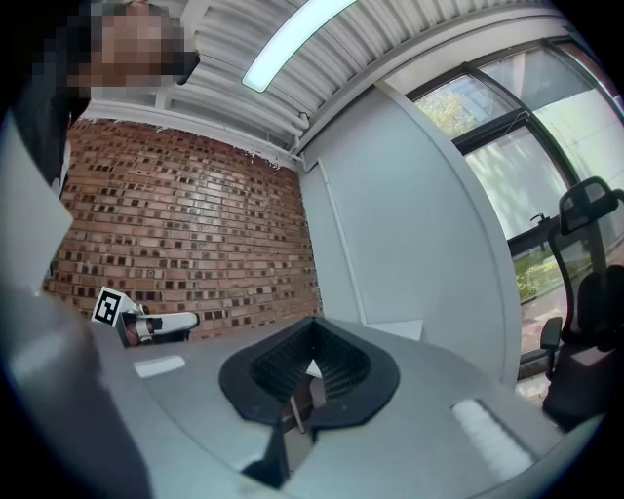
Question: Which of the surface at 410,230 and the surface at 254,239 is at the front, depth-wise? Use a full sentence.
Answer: Of the surface at 254,239 and the surface at 410,230, the one nearer the lens is the surface at 410,230.

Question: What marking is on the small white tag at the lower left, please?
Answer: A black-and-white square code

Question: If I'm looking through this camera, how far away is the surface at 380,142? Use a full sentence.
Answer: The distance from the camera to the surface at 380,142 comes out to 97 cm.

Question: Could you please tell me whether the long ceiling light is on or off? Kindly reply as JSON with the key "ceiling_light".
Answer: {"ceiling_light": "on"}

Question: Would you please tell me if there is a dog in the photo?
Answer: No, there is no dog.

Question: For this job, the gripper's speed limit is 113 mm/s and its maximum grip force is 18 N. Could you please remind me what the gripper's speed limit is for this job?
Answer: The gripper's speed limit for this job is 113 mm/s.

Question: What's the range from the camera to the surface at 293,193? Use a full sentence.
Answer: The range from the camera to the surface at 293,193 is 154 cm.

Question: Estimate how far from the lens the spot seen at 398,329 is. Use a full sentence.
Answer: The distance from the camera to the spot seen at 398,329 comes out to 70 cm.

